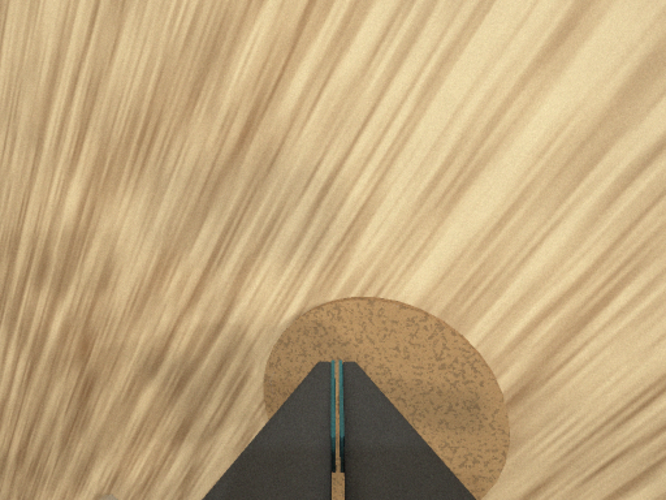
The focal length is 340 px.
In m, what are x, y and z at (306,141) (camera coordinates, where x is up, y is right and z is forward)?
(0.041, -0.010, 0.130)

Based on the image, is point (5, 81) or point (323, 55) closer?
point (323, 55)

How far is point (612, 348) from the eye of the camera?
0.113 meters

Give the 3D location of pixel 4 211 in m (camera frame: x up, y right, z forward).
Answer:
(0.022, -0.185, 0.193)

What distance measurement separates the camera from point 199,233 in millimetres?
155

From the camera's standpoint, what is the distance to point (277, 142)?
0.439 ft

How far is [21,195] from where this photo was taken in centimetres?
18.6

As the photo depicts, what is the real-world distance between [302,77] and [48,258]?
0.173 metres

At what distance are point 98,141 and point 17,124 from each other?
2.14 inches

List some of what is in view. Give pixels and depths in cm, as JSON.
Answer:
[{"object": "coaster", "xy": [409, 374], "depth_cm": 13.3}]

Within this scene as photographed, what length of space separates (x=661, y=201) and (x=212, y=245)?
159 mm

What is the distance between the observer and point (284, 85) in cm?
12.8

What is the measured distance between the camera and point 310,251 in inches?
5.50

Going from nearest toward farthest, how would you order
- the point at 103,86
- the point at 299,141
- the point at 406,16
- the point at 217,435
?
the point at 406,16 → the point at 299,141 → the point at 103,86 → the point at 217,435

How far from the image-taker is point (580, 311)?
0.113m

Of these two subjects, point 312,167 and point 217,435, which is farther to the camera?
point 217,435

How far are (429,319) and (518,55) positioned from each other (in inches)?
3.52

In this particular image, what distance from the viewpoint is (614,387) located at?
0.115 m
